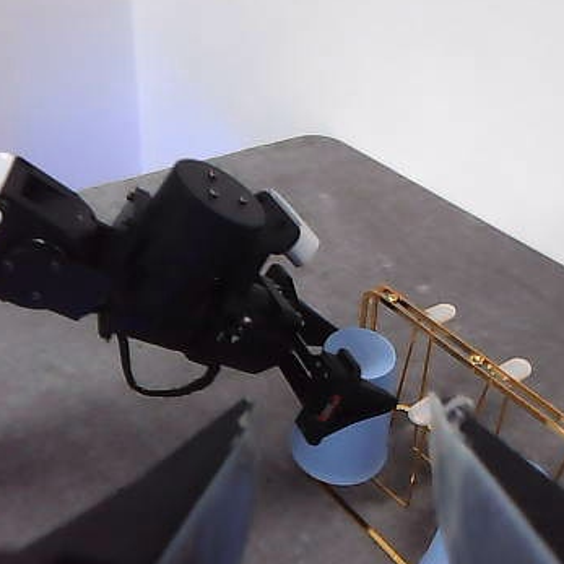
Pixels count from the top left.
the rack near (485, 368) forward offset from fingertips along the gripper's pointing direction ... 14.4 inches.
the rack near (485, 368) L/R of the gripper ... Right.
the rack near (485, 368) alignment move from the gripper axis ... Right by 3.6 inches, down by 7.2 inches.
